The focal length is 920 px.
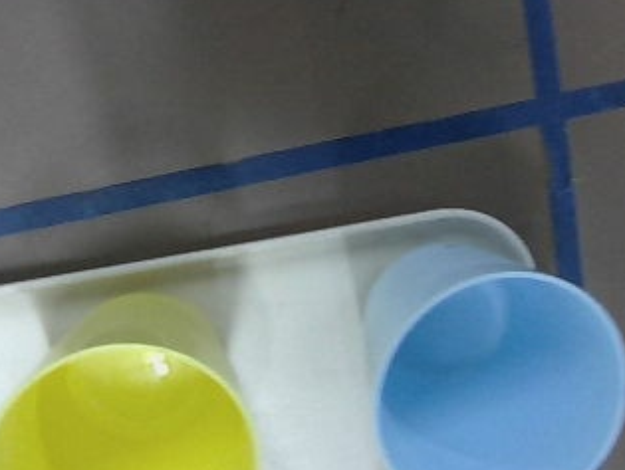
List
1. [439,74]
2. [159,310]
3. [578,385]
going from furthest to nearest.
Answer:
[439,74] > [159,310] > [578,385]

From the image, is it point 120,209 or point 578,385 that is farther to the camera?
point 120,209

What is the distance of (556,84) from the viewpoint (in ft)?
1.092

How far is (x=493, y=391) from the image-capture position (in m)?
0.318

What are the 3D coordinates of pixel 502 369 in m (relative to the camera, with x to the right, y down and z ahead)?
(0.066, 0.047, 0.320)

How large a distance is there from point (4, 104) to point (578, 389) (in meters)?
0.209

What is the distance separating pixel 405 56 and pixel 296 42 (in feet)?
0.129

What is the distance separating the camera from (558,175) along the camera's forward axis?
34.1 centimetres

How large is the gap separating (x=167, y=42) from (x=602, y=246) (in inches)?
7.05

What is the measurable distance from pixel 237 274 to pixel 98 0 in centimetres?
10.5

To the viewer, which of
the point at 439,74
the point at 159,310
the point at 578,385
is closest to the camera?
the point at 578,385

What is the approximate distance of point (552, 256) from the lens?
13.71 inches

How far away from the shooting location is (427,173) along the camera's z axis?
0.334m

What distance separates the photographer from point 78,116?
1.035 feet

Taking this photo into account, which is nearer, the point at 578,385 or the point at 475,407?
the point at 578,385

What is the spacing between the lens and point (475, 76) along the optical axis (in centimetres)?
32.8

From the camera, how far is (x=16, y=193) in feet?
1.047

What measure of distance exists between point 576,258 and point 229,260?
0.434 feet

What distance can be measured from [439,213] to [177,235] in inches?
3.68

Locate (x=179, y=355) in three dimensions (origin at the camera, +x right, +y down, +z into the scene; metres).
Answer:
(-0.037, 0.033, 0.258)

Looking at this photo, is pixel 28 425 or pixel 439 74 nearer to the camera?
pixel 28 425

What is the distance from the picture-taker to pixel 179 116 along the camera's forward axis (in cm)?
31.9

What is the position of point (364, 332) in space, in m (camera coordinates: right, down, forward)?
(0.019, 0.036, 0.340)
